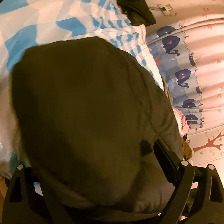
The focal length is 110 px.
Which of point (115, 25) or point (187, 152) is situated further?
point (187, 152)

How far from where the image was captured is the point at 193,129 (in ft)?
4.87

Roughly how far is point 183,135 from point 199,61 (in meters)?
1.13

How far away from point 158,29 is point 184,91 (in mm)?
800

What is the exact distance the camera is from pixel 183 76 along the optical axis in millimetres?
977

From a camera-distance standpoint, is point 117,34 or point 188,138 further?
point 188,138

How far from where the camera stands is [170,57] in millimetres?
929

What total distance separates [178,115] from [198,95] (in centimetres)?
43.4

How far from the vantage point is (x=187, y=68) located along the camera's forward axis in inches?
35.83

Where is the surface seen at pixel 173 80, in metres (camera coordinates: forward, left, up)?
(1.021, -0.693, 0.362)

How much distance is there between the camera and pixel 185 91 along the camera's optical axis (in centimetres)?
110.4

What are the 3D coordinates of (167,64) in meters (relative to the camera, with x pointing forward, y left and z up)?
(0.999, -0.623, 0.534)

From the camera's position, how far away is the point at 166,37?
781mm

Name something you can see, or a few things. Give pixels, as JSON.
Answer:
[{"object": "checked quilt", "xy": [35, 29]}]

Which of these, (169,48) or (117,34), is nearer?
(117,34)

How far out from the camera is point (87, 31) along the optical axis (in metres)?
0.17

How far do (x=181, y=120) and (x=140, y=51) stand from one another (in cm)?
125.4

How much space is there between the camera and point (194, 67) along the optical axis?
34.04 inches
